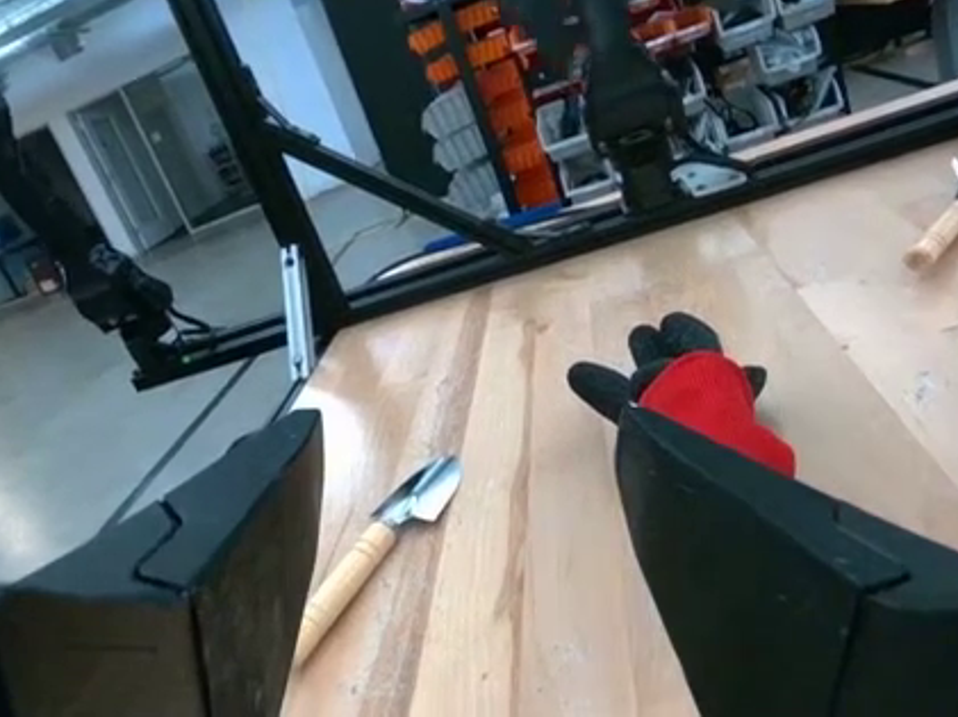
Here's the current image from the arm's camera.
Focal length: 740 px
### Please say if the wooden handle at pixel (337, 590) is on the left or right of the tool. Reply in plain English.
The side of the gripper that the wooden handle at pixel (337, 590) is on is the left.

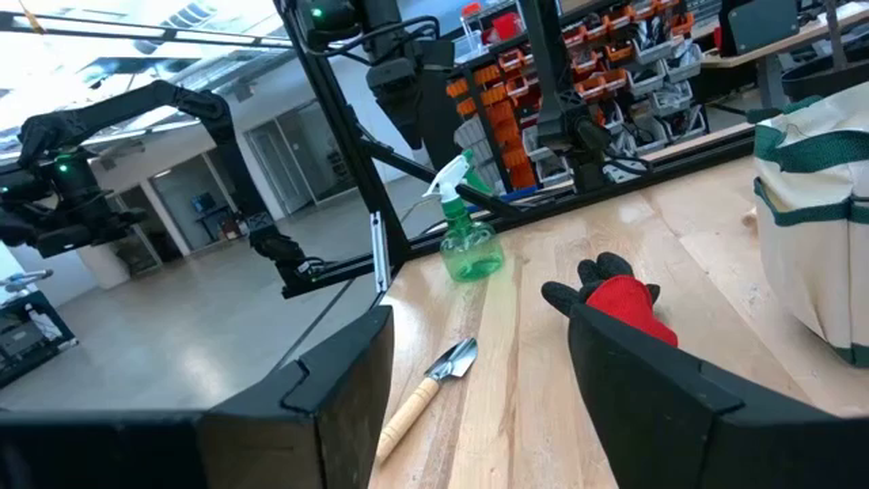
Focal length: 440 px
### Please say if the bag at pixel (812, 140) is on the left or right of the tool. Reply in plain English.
The side of the gripper that the bag at pixel (812, 140) is on is the right.

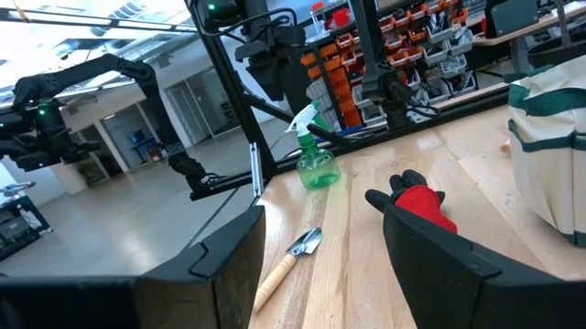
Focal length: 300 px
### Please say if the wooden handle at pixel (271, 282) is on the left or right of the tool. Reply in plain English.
The side of the gripper that the wooden handle at pixel (271, 282) is on is the left.

